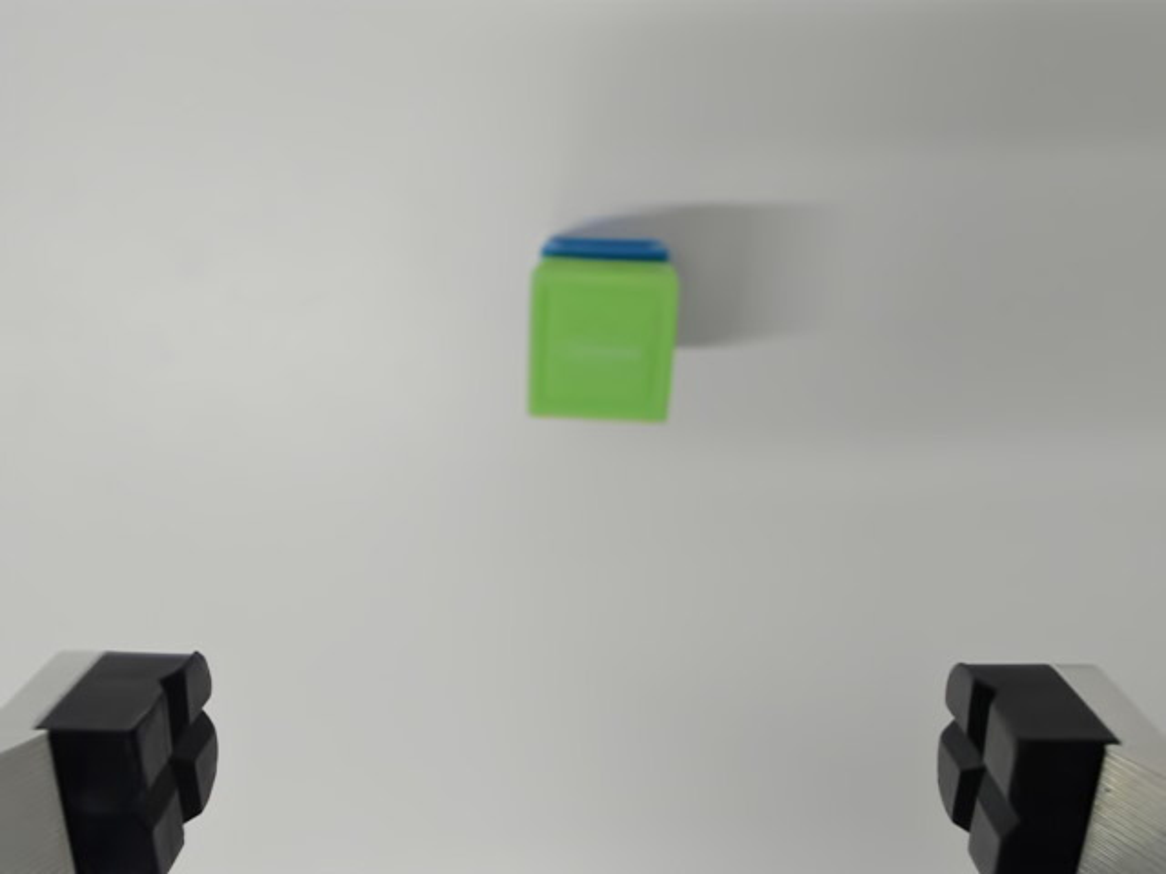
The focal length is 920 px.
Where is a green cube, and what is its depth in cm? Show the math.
Position in the image: (602, 314)
Opposite edges: (532, 335), (674, 342)
Size in the image = sqrt((674 - 532)**2 + (342 - 335)**2) = 142 px
Actual size ~ 5.2 cm
Distance from the camera = focal length * actual size / size in the image = 920 * 5.2 / 142 = 33.7 cm
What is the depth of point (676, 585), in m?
0.483
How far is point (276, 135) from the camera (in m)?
0.422
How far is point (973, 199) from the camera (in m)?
0.425
